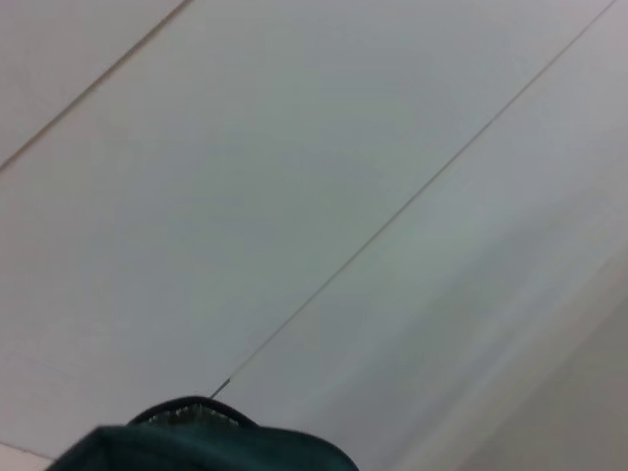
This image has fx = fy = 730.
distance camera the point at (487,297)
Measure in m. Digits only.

1.128

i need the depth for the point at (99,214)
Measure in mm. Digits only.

506

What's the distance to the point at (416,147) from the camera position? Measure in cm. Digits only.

72.6

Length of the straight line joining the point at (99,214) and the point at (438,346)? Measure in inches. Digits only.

28.5

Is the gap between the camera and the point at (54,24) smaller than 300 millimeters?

no

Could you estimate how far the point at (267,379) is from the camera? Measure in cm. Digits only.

81.8

